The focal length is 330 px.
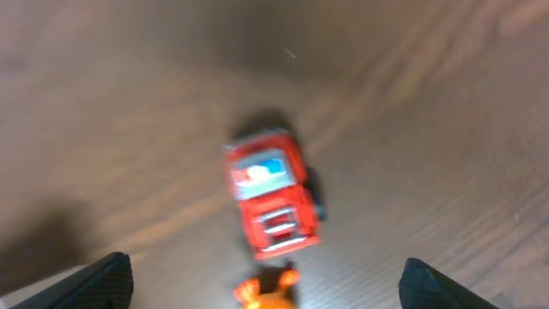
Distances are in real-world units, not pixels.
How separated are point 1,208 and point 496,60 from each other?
495mm

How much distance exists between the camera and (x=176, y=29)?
12.57 inches

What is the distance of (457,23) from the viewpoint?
296mm

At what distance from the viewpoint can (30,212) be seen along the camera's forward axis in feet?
1.041

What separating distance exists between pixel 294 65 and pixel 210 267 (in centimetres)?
20.3

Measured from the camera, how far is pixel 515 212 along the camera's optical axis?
10.98 inches

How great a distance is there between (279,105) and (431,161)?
0.469 feet

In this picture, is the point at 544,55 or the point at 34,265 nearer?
the point at 544,55

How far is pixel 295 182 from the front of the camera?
23.6cm

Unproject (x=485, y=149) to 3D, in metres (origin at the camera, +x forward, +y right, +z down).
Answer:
(0.285, 0.181, -0.004)

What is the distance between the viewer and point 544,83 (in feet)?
0.937

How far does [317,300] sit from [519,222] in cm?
18.4

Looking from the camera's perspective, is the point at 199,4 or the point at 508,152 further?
the point at 199,4

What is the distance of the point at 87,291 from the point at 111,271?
1.1 centimetres

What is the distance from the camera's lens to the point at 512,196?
28.0 centimetres

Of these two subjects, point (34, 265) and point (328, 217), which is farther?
point (34, 265)

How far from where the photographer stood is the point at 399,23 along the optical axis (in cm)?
30.1

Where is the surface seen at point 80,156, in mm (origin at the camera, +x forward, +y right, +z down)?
(317, -195, 1)

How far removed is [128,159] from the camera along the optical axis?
31.3 centimetres

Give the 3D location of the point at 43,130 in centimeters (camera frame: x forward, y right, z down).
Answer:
(32.3, -23.7, -2.4)

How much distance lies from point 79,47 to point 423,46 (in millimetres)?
335
